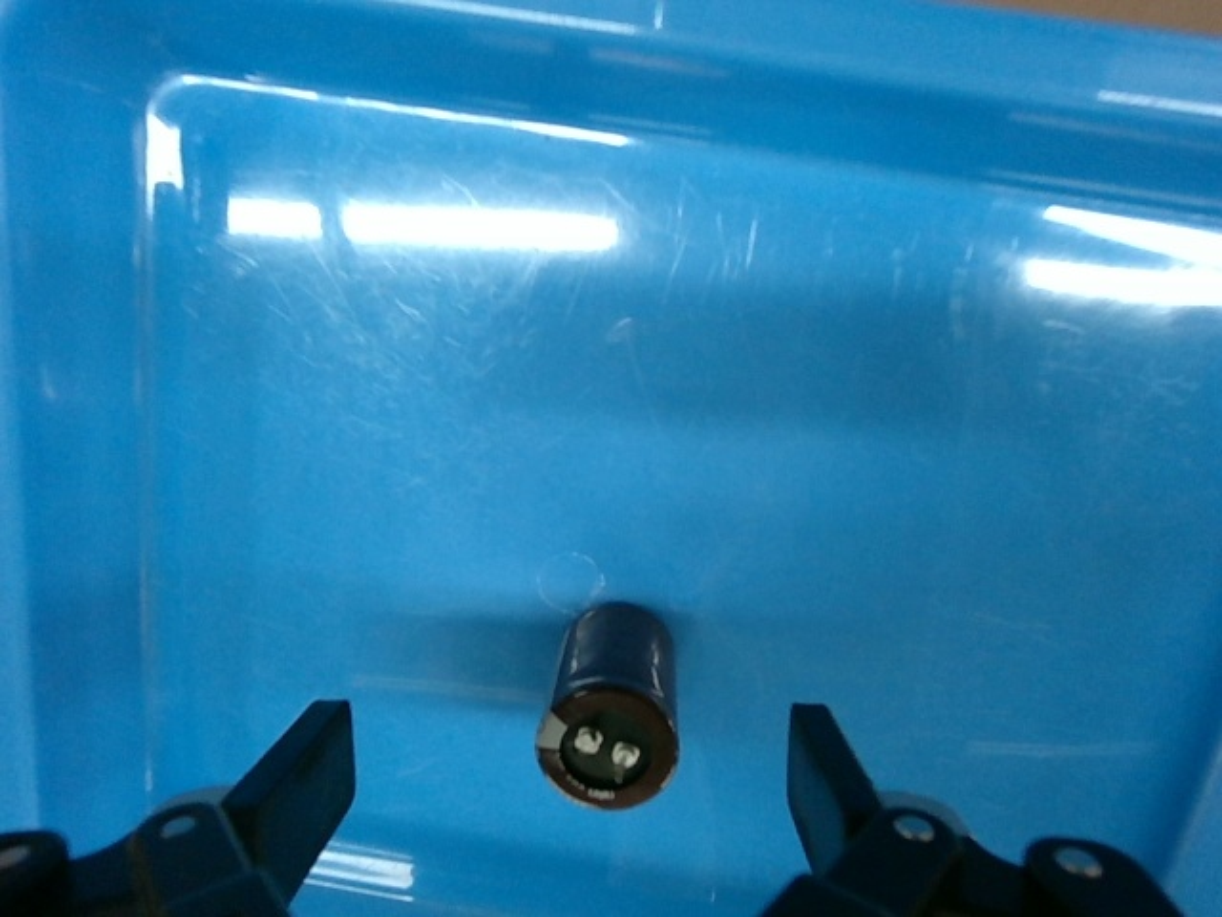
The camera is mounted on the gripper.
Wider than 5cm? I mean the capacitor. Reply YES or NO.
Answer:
NO.
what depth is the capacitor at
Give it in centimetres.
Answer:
15.4cm.
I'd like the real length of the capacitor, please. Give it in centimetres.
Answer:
4.8cm.
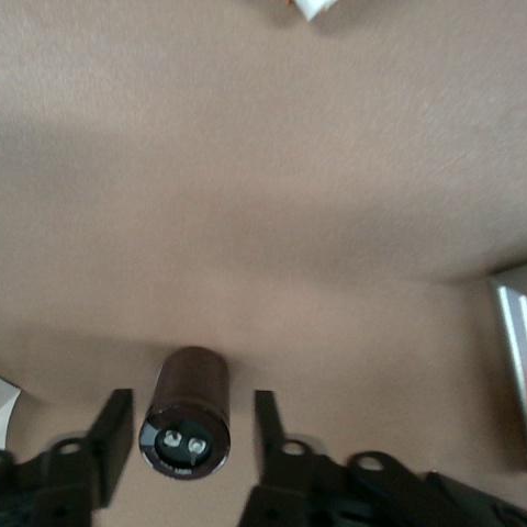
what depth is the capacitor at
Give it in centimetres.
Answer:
13.3cm.
